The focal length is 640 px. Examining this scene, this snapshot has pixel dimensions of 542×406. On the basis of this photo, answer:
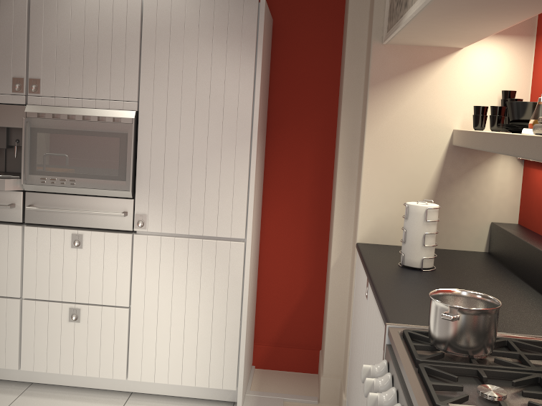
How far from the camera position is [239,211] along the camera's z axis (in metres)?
3.43

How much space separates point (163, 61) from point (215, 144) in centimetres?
52

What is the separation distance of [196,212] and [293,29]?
140 centimetres

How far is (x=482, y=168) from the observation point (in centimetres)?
336

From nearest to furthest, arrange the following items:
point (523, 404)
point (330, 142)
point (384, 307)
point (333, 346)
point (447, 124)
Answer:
point (523, 404)
point (384, 307)
point (447, 124)
point (333, 346)
point (330, 142)

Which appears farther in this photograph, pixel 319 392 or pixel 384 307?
pixel 319 392

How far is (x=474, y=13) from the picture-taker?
7.46 feet

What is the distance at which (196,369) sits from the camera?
140 inches

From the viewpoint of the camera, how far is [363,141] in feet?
11.3

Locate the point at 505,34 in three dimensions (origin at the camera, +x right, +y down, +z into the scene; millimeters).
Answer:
(1203, -868, 3258)

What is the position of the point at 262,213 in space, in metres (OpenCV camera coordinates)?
(-0.06, 0.06, 4.17)

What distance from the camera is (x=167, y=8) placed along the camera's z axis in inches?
130

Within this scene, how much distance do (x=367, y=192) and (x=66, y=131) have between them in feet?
5.44

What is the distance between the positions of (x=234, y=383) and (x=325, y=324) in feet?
2.37

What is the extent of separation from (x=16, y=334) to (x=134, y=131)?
53.2 inches

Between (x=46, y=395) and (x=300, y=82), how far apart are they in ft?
7.91

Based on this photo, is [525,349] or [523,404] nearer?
[523,404]

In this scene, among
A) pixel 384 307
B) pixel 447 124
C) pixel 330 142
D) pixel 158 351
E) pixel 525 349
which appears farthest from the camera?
pixel 330 142

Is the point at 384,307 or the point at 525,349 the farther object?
the point at 384,307

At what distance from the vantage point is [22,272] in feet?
11.7

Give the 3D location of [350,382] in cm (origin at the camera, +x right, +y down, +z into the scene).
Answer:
(41, 94, 341)

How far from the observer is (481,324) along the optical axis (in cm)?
180

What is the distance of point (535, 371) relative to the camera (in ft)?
5.79
